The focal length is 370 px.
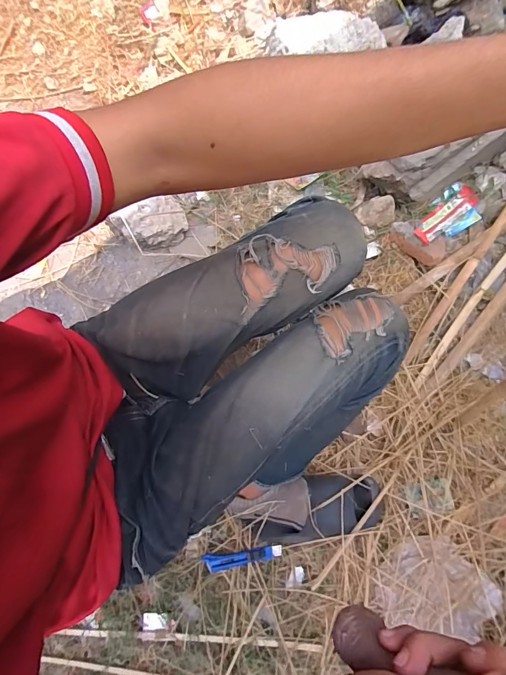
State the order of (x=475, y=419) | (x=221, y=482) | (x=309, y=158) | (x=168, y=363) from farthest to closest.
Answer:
(x=475, y=419), (x=168, y=363), (x=221, y=482), (x=309, y=158)

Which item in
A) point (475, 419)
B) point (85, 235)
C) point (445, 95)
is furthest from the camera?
point (85, 235)

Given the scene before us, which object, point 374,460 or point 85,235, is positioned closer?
point 374,460

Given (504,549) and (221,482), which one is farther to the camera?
(504,549)

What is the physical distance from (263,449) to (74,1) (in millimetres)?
1374

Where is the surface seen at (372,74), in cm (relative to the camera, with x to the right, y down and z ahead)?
(6.7, -14.8, 20.8)

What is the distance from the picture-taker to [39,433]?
1.211 ft

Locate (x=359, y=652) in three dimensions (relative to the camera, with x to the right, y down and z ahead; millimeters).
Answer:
(70, 208, 244)

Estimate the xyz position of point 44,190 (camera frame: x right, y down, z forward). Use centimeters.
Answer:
(-12.3, -8.7, 21.9)

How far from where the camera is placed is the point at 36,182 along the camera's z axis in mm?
216

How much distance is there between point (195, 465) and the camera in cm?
45.1

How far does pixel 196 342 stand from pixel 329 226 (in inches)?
8.72

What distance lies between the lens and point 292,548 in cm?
74.9

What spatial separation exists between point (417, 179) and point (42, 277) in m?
0.94

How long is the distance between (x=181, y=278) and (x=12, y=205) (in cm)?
27.2

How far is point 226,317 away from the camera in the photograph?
18.52 inches

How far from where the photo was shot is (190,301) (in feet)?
1.55

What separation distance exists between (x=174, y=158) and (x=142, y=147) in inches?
0.84

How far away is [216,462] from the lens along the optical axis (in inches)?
18.03

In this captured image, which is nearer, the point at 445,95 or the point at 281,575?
the point at 445,95

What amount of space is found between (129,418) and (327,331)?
0.916ft

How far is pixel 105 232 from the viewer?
38.71 inches

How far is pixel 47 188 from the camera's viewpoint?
8.63 inches
